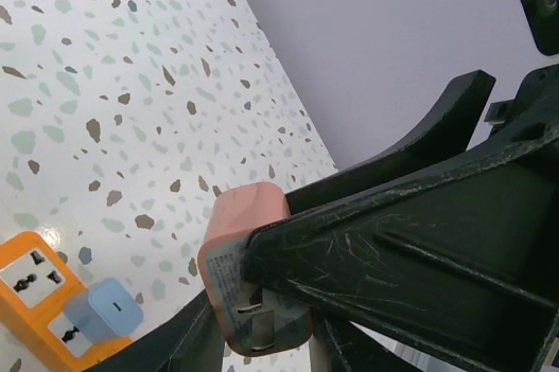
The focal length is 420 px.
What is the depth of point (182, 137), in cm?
49.1
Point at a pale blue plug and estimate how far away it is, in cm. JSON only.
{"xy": [104, 312], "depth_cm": 28.7}
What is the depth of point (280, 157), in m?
0.628
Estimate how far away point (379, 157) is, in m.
0.165
